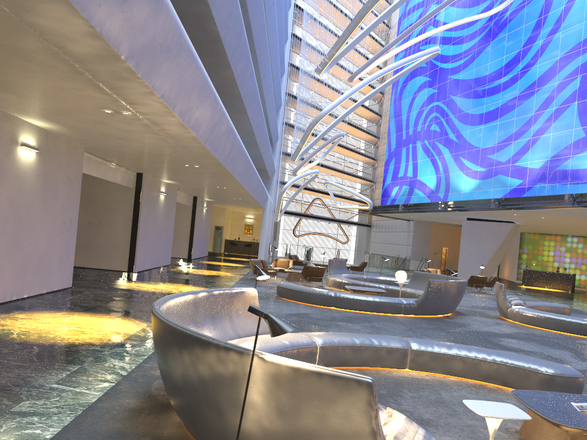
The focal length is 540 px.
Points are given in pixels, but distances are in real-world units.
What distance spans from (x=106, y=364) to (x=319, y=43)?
1923 inches

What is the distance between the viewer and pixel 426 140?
38.7 metres

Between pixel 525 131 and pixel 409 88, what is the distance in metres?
14.4

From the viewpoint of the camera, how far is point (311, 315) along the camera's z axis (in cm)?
1208

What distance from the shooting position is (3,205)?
964 centimetres

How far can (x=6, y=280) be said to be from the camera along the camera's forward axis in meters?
9.95

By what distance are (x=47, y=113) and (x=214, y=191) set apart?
1527cm

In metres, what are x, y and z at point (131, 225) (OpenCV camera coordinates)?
(-5.53, 0.20, 18.44)

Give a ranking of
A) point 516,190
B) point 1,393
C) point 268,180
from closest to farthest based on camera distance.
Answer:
point 1,393 → point 516,190 → point 268,180

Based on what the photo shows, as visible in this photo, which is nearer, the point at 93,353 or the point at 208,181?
the point at 93,353

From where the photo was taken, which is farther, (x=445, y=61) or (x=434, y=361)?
(x=445, y=61)

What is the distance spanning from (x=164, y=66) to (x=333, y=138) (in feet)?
85.9

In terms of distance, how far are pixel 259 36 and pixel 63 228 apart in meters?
10.9

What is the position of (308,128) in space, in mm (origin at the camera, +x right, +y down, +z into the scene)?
(754, -4553, 27031)

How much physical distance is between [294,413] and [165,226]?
19820 mm

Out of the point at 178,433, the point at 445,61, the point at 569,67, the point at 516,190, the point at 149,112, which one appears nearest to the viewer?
the point at 178,433

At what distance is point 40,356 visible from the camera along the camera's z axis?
6484mm

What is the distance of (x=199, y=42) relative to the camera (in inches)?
582

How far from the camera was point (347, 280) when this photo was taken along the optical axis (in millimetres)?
18962

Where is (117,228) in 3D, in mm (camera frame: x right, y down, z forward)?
(-6031, 306, 18476)

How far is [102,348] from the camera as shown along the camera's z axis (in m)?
7.19

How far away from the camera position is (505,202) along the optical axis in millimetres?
27644

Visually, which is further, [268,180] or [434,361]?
[268,180]
